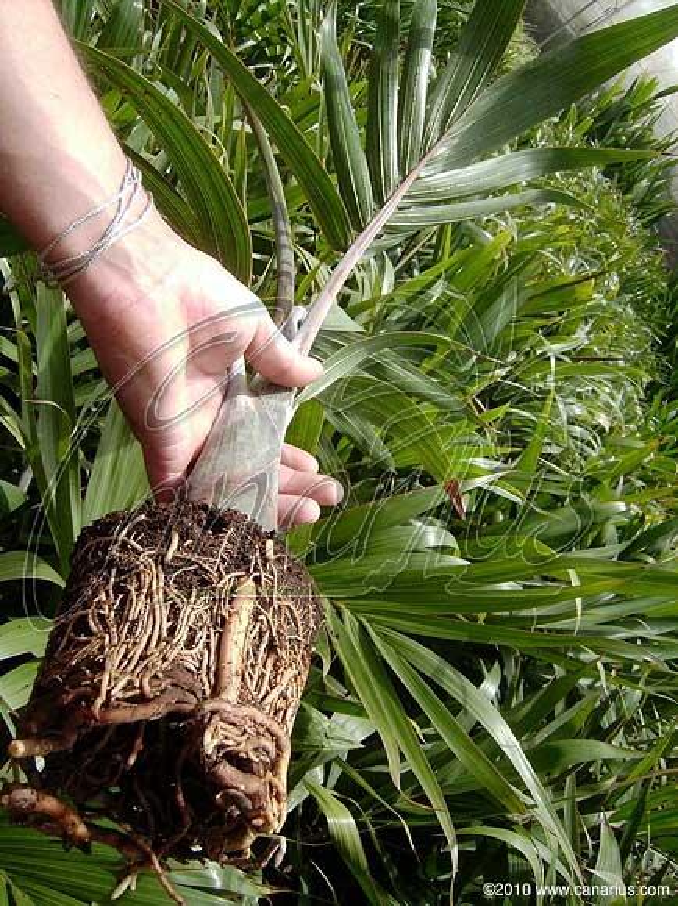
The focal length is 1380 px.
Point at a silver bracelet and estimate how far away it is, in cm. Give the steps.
Location: (107, 236)
Edges: (46, 281), (142, 186)
Size in pixels = sqrt((142 - 46)^2 + (281 - 186)^2) = 135 px
True size ≈ 6.6 cm
Depth = focal length * true size / size in pixels = 1380 * 6.6 / 135 = 67.5 cm
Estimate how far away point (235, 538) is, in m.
0.616
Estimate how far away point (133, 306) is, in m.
0.681
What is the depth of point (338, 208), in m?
0.808
